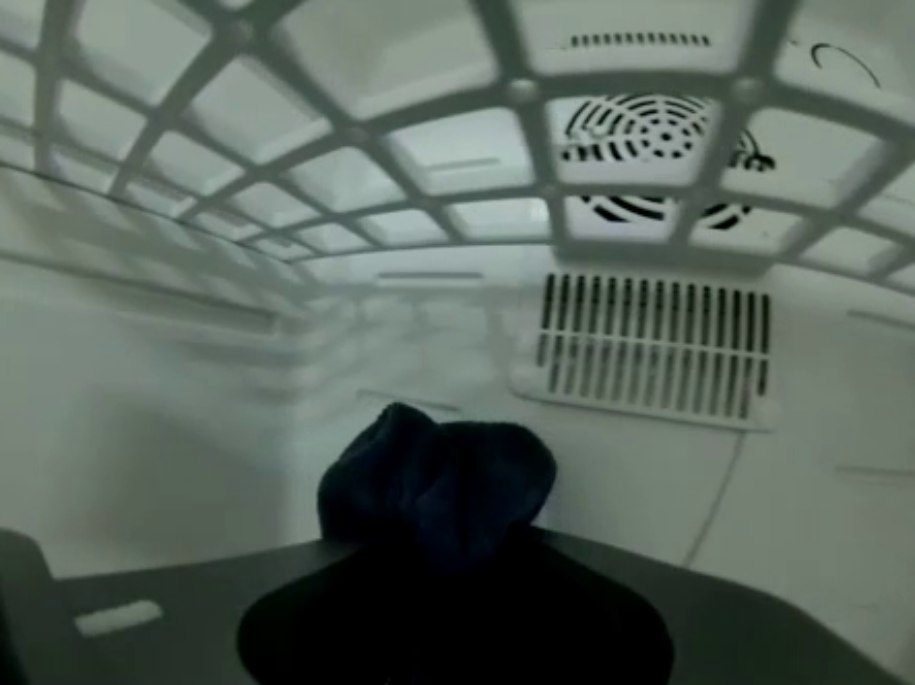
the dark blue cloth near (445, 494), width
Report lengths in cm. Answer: 4.2 cm.
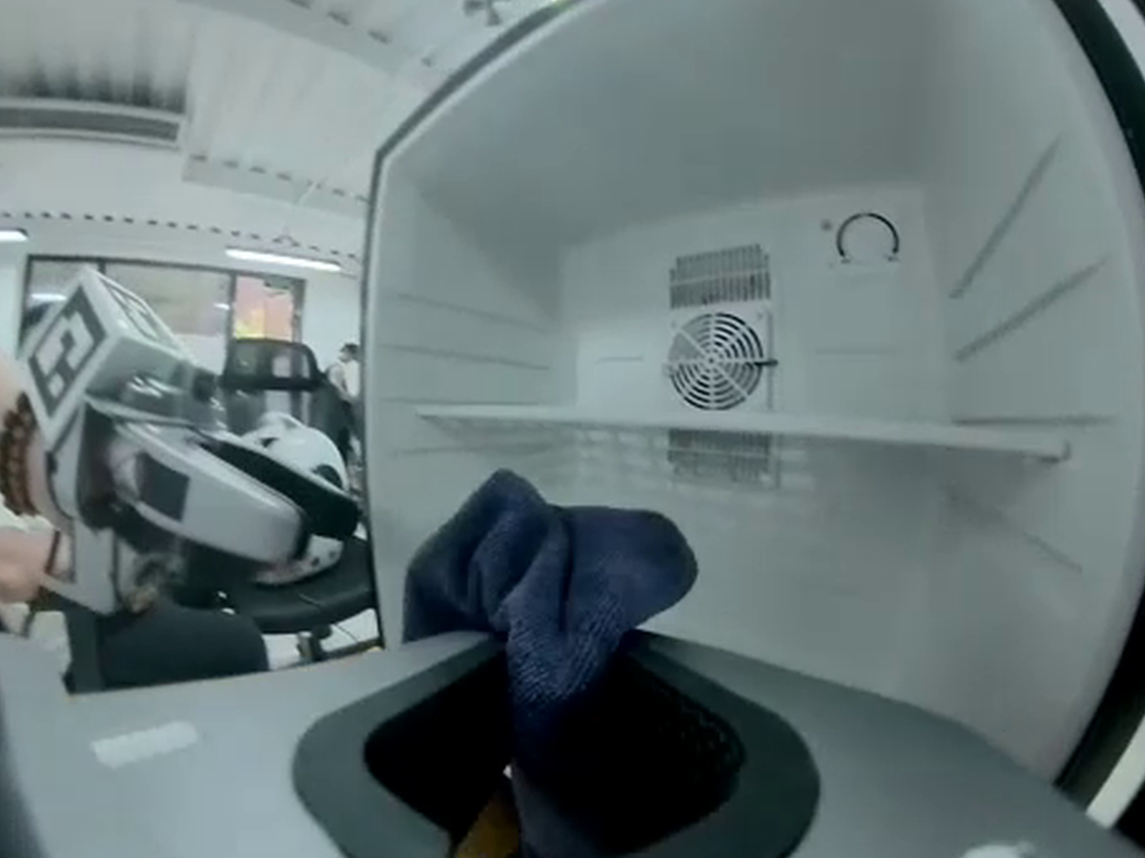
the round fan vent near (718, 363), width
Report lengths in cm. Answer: 8.3 cm.
